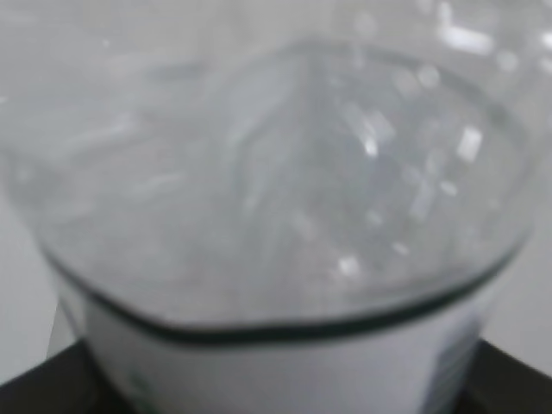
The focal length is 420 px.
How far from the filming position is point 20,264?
33.4cm

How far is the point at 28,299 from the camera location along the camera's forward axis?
1.120ft

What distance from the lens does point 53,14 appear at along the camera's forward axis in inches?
13.91

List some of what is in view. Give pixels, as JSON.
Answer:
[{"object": "bottle", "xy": [276, 208]}]

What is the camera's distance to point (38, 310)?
1.157 feet

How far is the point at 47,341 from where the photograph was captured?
0.360m

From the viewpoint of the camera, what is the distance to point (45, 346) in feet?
1.163
